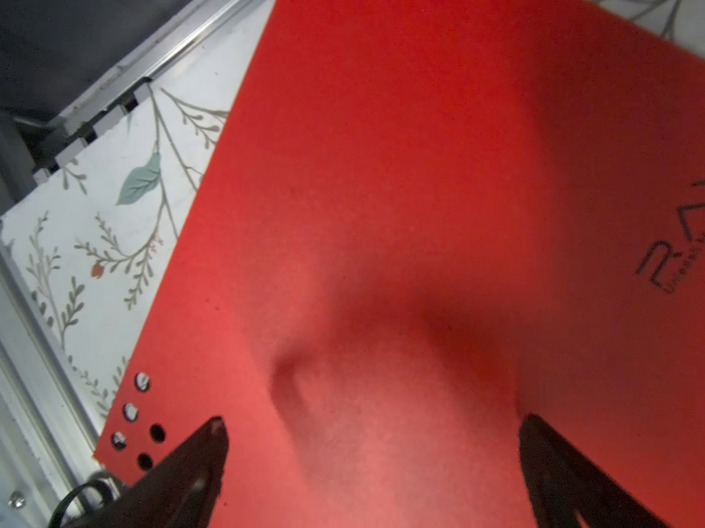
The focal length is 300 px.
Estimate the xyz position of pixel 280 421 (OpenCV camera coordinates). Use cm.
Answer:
(-3.0, 6.3, 12.9)

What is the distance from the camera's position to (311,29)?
106 mm

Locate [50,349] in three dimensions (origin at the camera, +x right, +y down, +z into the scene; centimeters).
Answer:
(-15.8, 4.2, 16.7)

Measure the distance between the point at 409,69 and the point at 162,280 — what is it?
0.419ft

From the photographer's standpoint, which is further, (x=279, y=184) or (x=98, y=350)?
(x=98, y=350)

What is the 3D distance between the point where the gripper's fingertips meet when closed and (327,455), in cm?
4.3

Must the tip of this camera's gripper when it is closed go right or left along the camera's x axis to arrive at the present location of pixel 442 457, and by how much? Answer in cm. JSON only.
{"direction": "right", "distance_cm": 2.9}

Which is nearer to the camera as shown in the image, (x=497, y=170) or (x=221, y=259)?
(x=497, y=170)

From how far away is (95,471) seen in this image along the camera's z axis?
172 mm

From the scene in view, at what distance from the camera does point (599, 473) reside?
0.219 feet

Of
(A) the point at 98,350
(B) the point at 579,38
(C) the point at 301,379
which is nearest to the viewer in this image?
(B) the point at 579,38

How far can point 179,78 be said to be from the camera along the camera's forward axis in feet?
0.42

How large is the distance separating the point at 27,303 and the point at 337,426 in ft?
0.57

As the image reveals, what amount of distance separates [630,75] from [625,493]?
0.11 meters

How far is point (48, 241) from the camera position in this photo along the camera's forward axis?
6.14 inches

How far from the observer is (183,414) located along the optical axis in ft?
0.46

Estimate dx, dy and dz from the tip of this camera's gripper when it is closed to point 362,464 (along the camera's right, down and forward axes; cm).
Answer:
(-0.1, 2.7, 2.9)

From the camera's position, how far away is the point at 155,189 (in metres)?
0.14

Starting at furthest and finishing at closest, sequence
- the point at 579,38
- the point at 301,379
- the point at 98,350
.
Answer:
the point at 98,350
the point at 301,379
the point at 579,38

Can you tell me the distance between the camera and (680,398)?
0.298 ft

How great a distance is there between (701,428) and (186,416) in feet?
0.64

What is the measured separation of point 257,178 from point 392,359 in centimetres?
8.4

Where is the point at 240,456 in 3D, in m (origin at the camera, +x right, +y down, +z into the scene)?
(-0.049, 0.080, 0.135)

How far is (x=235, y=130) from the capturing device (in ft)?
0.39

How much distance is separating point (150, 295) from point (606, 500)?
0.17 m

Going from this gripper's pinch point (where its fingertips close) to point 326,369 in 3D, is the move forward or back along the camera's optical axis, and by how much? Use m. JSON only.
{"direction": "forward", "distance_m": 0.027}
